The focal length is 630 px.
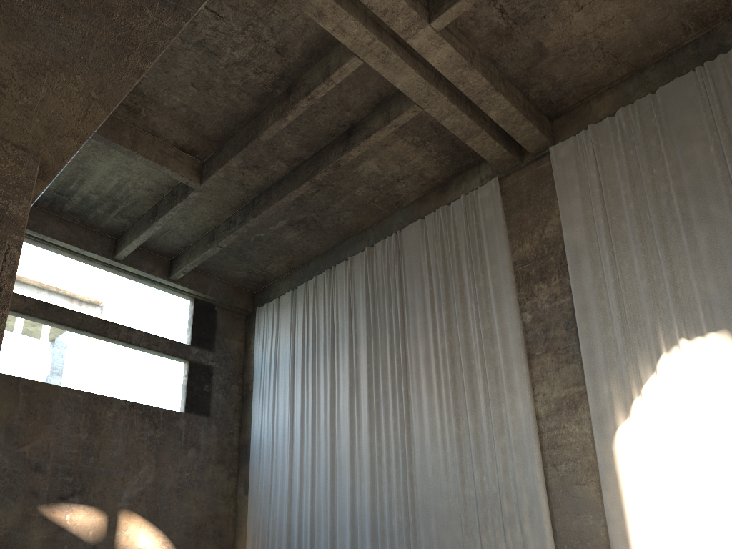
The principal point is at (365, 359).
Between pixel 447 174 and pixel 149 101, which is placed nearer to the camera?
pixel 149 101

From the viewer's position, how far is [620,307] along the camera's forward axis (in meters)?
9.56

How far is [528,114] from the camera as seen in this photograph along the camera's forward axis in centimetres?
1092

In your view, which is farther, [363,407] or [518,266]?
[363,407]

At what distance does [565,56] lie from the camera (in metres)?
10.3

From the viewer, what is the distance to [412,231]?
1332 cm

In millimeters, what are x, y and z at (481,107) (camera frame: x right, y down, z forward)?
(1934, -4219, 10522)

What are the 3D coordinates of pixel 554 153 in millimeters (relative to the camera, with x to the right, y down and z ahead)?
(3348, -3664, 11166)

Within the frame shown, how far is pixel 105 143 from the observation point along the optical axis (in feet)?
36.4

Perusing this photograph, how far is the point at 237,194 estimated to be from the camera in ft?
44.0

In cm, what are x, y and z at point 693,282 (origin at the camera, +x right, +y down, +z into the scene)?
(463, -109, 890)

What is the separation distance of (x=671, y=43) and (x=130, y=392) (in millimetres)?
36345

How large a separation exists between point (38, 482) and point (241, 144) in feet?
25.3

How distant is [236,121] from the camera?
11.4 m

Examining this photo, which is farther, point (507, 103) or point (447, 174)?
point (447, 174)

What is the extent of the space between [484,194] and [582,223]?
7.72 ft

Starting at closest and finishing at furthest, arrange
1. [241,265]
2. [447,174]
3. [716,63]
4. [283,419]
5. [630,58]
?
[716,63] < [630,58] < [447,174] < [283,419] < [241,265]

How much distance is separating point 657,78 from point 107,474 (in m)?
12.9

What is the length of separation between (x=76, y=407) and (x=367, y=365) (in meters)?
6.28

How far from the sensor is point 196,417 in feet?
50.7

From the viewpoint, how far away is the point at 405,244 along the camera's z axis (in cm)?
1336

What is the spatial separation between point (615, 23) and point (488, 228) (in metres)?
3.78

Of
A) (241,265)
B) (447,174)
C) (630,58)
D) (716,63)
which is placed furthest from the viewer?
(241,265)
